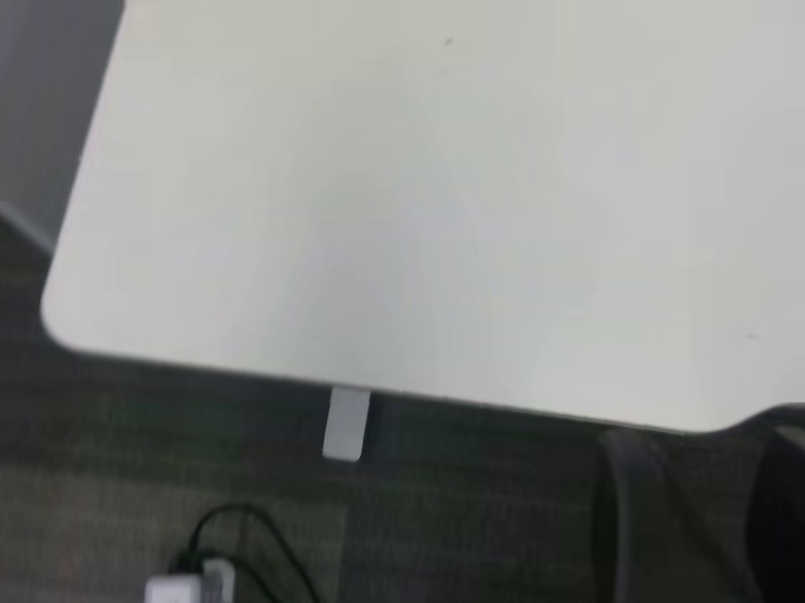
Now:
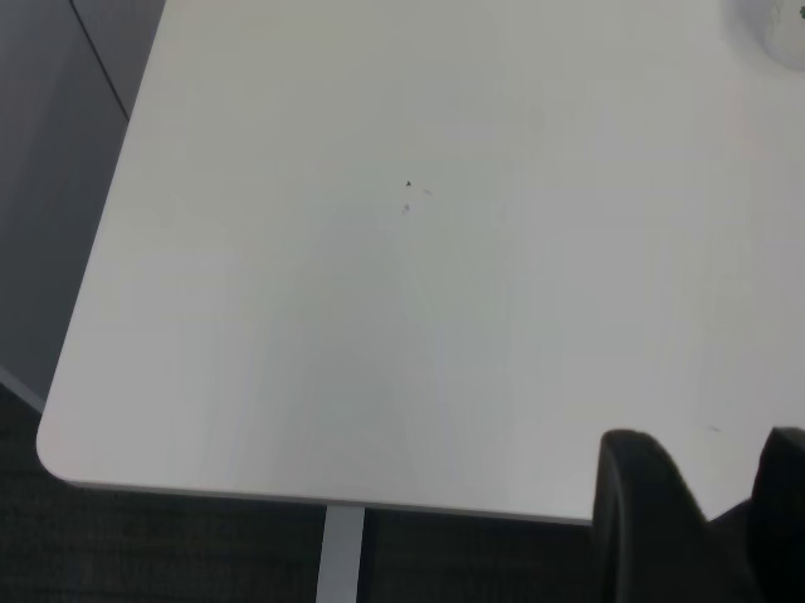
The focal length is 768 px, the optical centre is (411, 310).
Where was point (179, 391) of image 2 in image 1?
[191, 262]
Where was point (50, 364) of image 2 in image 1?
[58, 206]
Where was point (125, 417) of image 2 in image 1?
[135, 287]
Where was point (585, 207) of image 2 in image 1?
[638, 82]
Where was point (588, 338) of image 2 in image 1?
[626, 231]
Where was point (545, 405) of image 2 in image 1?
[574, 300]
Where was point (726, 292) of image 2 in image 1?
[781, 188]
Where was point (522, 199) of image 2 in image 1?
[569, 68]
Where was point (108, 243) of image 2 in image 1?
[113, 93]
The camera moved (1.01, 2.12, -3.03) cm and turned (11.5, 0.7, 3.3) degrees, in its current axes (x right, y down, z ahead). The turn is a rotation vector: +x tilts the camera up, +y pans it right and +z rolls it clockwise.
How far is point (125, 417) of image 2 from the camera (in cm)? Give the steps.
Match in image 1: (135, 287)
Lens distortion: small
Corrected for the turn = (135, 287) rotated by (-11.5, -0.7, -3.3) degrees = (123, 459)
Disparity in y = 459 − 417 = 42 px
Pixels from centre = 459 − 310 = 149 px
Depth = (focal length × move down − pixels from centre × move ahead) / disparity = (768 × 2.12 − 149 × (-3.03)) / 42 = (1628.16 − (-451.47)) / 42 = 2079.63 / 42 = 49.5 cm
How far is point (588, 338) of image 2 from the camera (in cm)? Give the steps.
Match in image 1: (626, 231)
Lens distortion: small
Corrected for the turn = (626, 231) rotated by (-11.5, -0.7, -3.3) degrees = (615, 374)
Disparity in y = 374 − 338 = 36 px
Pixels from centre = 374 − 310 = 64 px
Depth = (focal length × move down − pixels from centre × move ahead) / disparity = (768 × 2.12 − 64 × (-3.03)) / 36 = (1628.16 − (-193.92)) / 36 = 1822.08 / 36 = 50.6 cm
